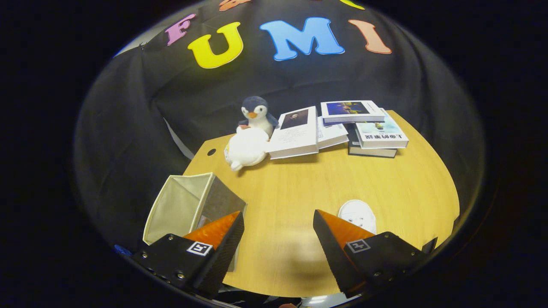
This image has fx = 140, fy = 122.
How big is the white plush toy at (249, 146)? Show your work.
Actual size ≈ 16.3 cm
Opposite edges: (224, 155), (268, 140)
Apparent size = √((268 - 224)² + (155 - 140)²) = 46 px
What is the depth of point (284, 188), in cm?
39.0
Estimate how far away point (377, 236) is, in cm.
6.6
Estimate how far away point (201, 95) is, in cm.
63.0
